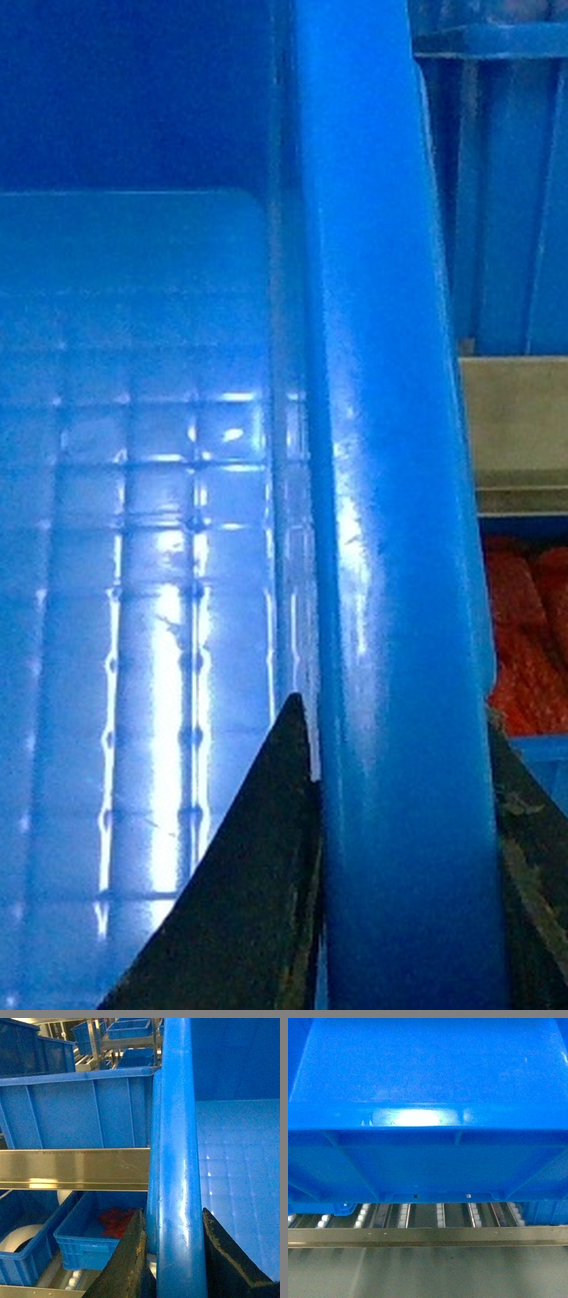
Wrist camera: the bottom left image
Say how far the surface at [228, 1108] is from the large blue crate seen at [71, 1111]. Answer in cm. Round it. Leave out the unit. 31
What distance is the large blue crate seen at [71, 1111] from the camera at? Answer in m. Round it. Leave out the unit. 0.48
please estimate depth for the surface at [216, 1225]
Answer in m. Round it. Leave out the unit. 0.08
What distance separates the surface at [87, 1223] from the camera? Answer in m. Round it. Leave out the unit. 1.03
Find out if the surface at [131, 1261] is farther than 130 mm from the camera Nope.
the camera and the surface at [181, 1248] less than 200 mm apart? Yep.
